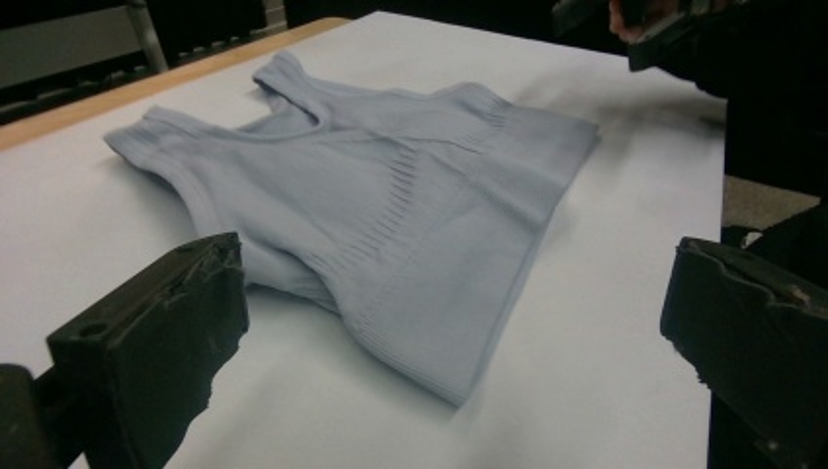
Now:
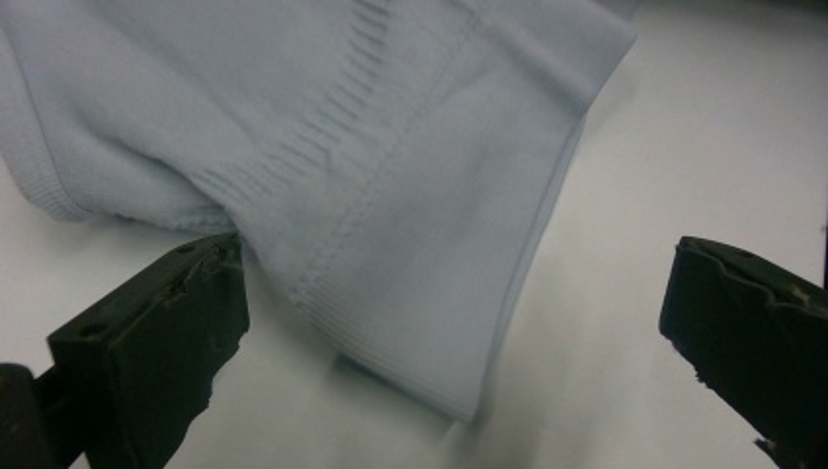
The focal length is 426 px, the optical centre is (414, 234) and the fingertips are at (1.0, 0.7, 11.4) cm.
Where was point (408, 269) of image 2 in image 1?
[425, 316]
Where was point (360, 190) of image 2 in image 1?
[397, 270]
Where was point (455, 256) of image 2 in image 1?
[456, 312]
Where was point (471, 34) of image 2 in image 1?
[463, 186]
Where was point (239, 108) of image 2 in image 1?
[326, 227]
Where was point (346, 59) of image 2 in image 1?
[388, 201]
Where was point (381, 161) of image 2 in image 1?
[409, 255]
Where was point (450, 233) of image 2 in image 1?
[452, 298]
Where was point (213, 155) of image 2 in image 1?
[314, 248]
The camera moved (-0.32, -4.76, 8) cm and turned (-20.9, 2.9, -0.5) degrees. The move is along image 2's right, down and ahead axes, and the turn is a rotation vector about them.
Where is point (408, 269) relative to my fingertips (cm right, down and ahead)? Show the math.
Match in image 1: (425, 316)
Lens distortion: small
Corrected for the turn = (425, 316) rotated by (20.9, -2.9, 0.5) degrees = (403, 159)
Parallax in y = 159 − 269 = -110 px
Pixels from centre = 159 − 234 = -75 px
Depth = (focal length × move down − pixels from centre × move ahead) ÷ parallax = (426 × (-4.76) − (-75) × 8) ÷ (-110) = (-2027.76 − (-600)) ÷ (-110) = -1427.76 ÷ (-110) = 13.0 cm
Right of the camera = (x − centre x) × depth ÷ focal length = (408 − 414) × 13.0 ÷ 426 = -0.2 cm
Down from the camera = (y − centre y) × depth ÷ focal length = (269 − 234) × 13.0 ÷ 426 = 1.1 cm
Offset = (right, down, depth) − fingertips = (-0.2, 1.1, 13.0) − (1.0, 0.7, 11.4) = (-1.2, 0.4, 1.6) cm
Is that point where the fingertips would close? maybe
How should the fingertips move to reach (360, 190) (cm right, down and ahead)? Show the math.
Match in image 1: (397, 270)
Lens distortion: small
Corrected for the turn = (397, 270) rotated by (20.9, -2.9, 0.5) degrees = (374, 111)
Parallax in y = 111 − 190 = -79 px
Pixels from centre = 111 − 234 = -123 px
Depth = (focal length × move down − pixels from centre × move ahead) ÷ parallax = (426 × (-4.76) − (-123) × 8) ÷ (-79) = (-2027.76 − (-984)) ÷ (-79) = -1043.76 ÷ (-79) = 13.2 cm
Right of the camera = (x − centre x) × depth ÷ focal length = (360 − 414) × 13.2 ÷ 426 = -1.7 cm
Down from the camera = (y − centre y) × depth ÷ focal length = (190 − 234) × 13.2 ÷ 426 = -1.4 cm
Offset = (right, down, depth) − fingertips = (-1.7, -1.4, 13.2) − (1.0, 0.7, 11.4) = (-2.7, -2.1, 1.8) cm
Is that point where the fingertips would close? no
